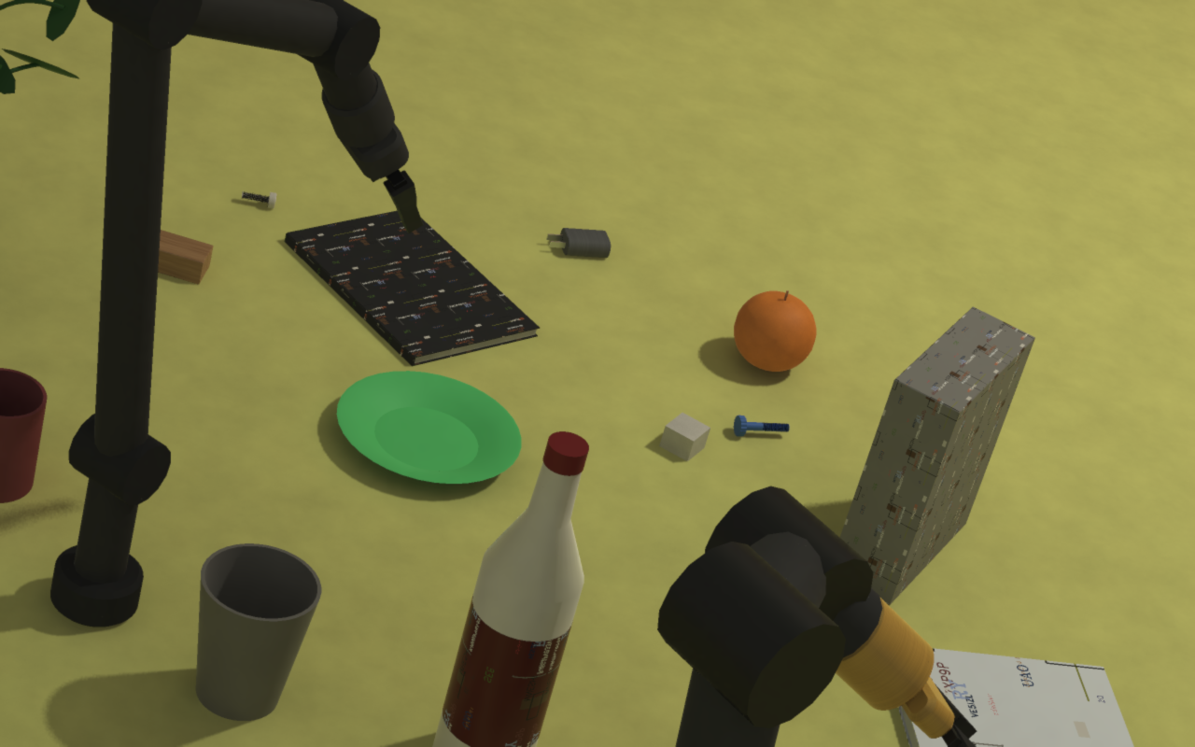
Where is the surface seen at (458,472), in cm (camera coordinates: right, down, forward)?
(-11.8, 8.4, 263.0)

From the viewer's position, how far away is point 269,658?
2.276 m

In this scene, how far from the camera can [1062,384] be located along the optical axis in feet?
9.834

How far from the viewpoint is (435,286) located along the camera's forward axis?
112.65 inches

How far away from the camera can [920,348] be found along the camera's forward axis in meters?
2.991

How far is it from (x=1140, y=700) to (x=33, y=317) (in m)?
1.010

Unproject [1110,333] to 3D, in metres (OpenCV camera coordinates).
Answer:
(0.517, -0.040, 3.100)

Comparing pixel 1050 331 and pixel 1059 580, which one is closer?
pixel 1059 580

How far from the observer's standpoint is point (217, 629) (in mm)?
2265

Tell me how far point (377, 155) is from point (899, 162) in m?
1.053

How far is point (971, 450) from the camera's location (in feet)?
8.629

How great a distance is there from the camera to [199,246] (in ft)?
9.181

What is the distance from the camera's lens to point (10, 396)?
8.146 ft

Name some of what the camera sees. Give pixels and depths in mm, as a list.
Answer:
- block (183,257): 2778 mm
- bottle (519,614): 2220 mm

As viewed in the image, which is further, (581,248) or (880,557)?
(581,248)

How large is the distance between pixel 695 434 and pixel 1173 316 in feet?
2.194

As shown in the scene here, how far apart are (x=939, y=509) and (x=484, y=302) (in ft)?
1.623

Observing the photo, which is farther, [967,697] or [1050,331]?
[1050,331]
